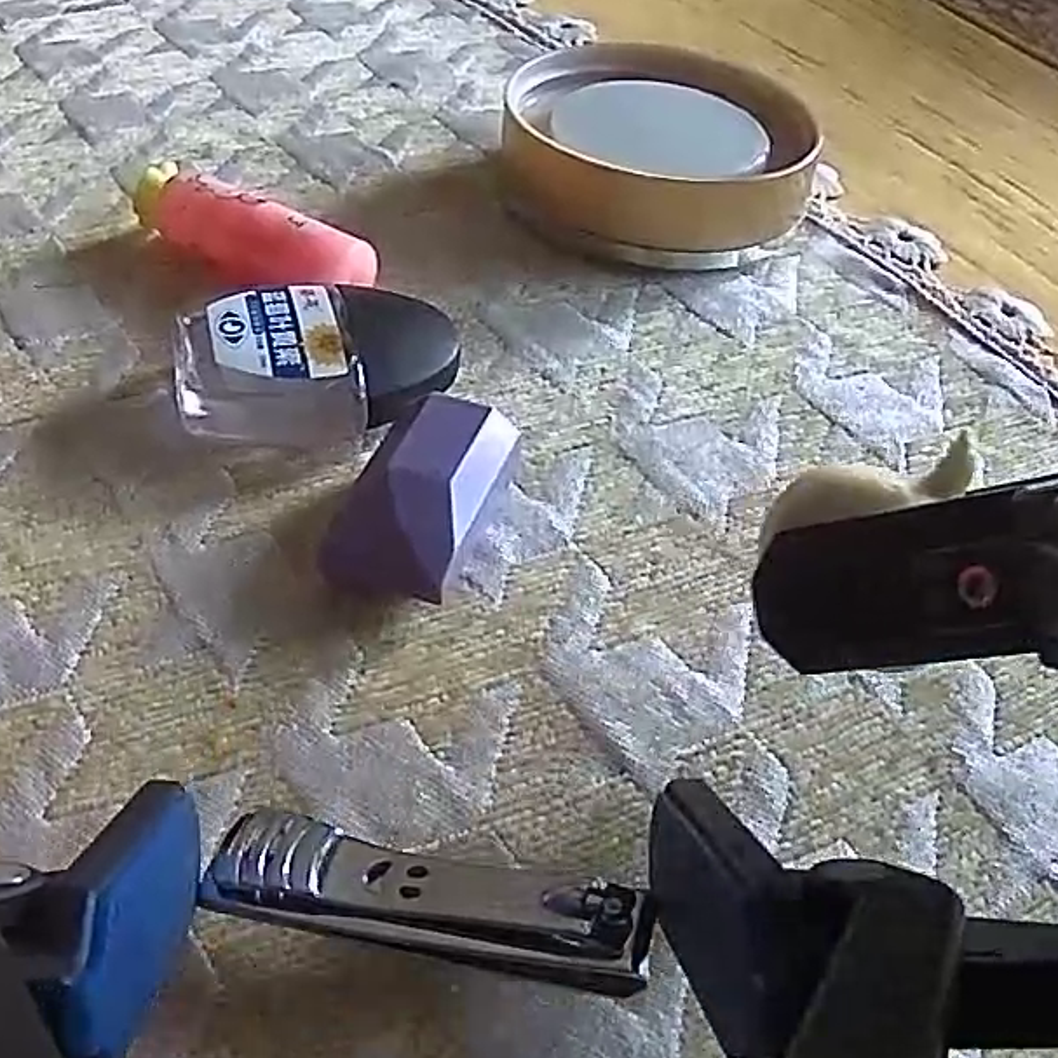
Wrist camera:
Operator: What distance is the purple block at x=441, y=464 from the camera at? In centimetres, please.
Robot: Roughly 20.8 centimetres.
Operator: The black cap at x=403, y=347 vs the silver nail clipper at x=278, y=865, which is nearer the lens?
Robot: Pretty sure it's the silver nail clipper.
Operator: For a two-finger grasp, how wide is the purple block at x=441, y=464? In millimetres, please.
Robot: Around 20 millimetres, I'd say.
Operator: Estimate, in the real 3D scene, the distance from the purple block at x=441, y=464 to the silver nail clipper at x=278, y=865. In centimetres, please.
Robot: Around 7.7 centimetres.
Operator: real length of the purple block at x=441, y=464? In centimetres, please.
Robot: It comes to about 3.7 centimetres.
